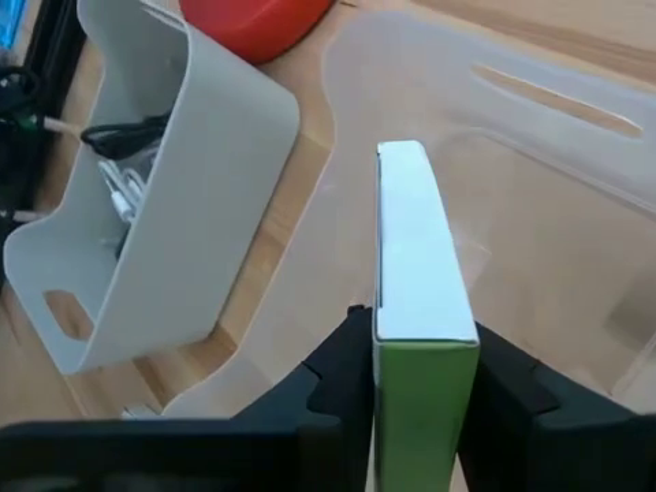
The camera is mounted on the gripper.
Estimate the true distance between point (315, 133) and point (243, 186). The Euclidean distance from point (315, 133) to point (243, 186) measures 0.051 meters.
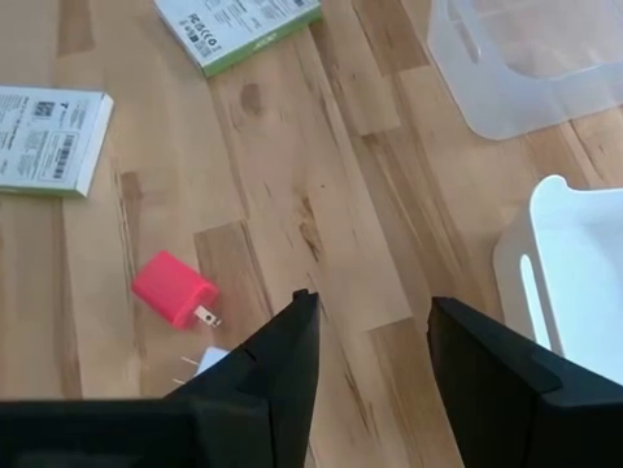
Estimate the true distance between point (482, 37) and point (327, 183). The Euclidean distance from point (482, 37) to point (327, 183) measures 0.144 meters.
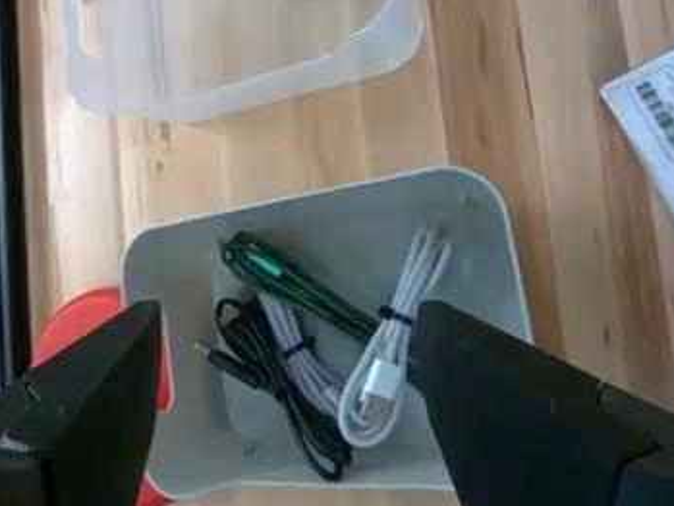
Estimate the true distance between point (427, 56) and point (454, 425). The Euclidean distance from point (427, 56) to point (454, 425) measures 0.290 meters.
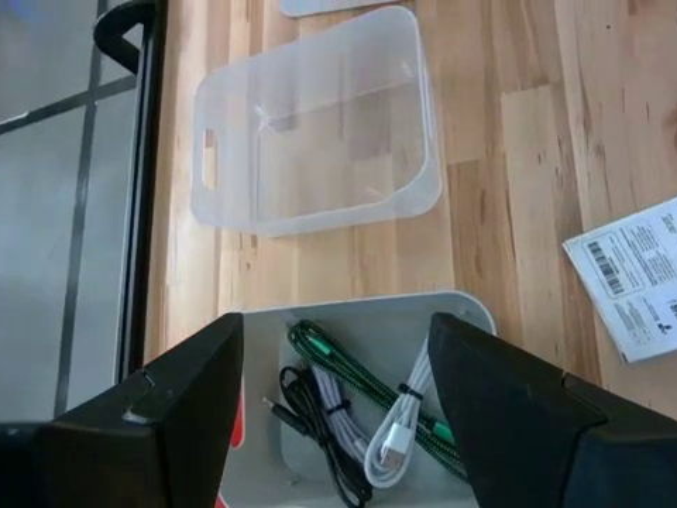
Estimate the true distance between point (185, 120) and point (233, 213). The Euclidean distance from point (185, 120) to point (233, 213) measures 0.156 meters.
